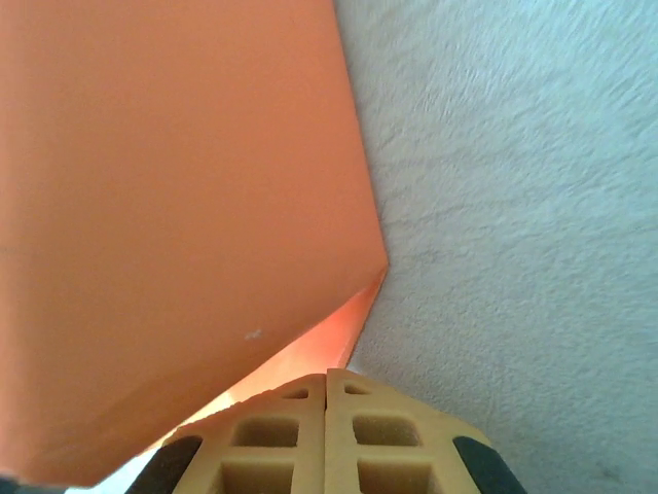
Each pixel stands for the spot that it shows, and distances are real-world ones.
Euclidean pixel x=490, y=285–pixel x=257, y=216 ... 4.4 cm
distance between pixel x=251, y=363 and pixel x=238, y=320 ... 1.0 cm
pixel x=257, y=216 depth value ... 6.7 cm
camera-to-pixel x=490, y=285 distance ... 7.4 cm
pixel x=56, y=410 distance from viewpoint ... 4.8 cm
